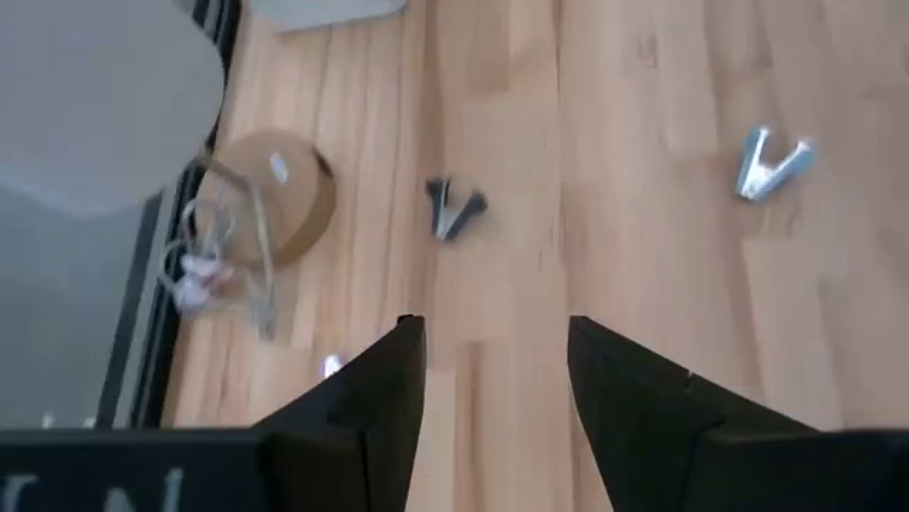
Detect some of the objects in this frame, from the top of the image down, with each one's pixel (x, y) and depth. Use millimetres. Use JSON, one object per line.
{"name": "white lamp shade", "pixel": [104, 104], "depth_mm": 252}
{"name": "silver metal clip", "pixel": [756, 179], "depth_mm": 363}
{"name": "black metal clip", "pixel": [448, 224], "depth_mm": 415}
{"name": "white cable", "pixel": [193, 295], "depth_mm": 441}

